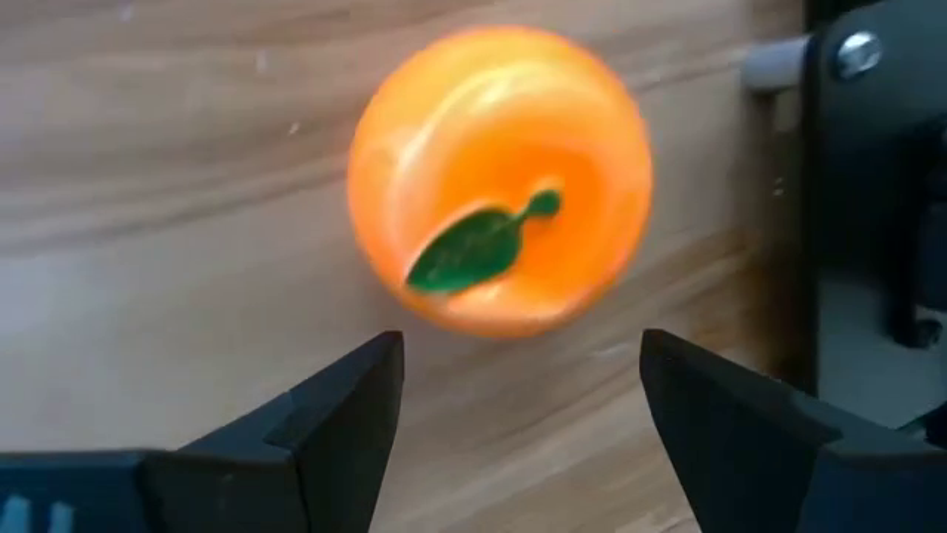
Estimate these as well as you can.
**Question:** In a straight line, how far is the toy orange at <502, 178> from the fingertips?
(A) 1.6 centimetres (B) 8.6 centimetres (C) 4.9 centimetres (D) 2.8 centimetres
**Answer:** C

